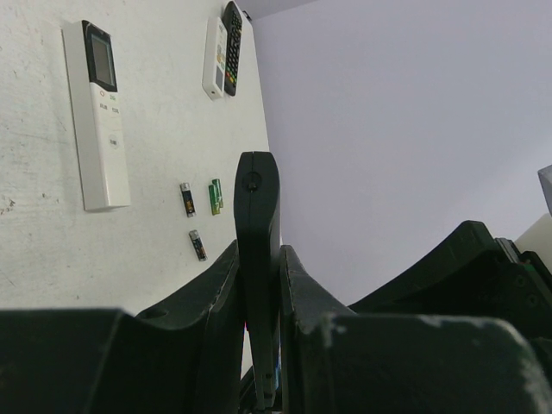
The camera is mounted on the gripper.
Q1. How long would the white remote at (99,112) be if I held it up to a ruler?
Options: 15.2 cm | 9.6 cm
A1. 15.2 cm

Q2. Depth of the white remote at (99,112) from the viewer?
Options: 26.7 cm | 13.3 cm | 53.7 cm | 108.0 cm
A2. 26.7 cm

